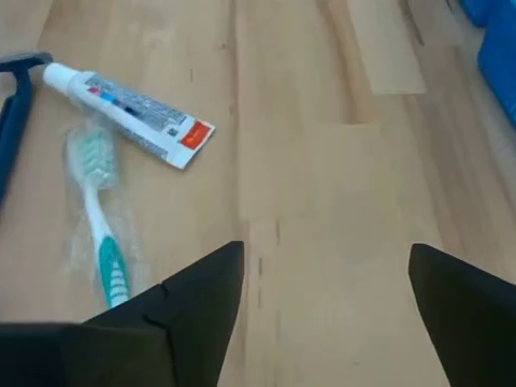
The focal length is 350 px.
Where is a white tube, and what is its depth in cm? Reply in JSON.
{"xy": [161, 129], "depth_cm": 20.8}
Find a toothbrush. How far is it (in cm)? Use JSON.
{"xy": [90, 151], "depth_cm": 20.1}
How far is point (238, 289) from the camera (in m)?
0.099
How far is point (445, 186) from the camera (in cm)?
21.5
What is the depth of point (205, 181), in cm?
20.3
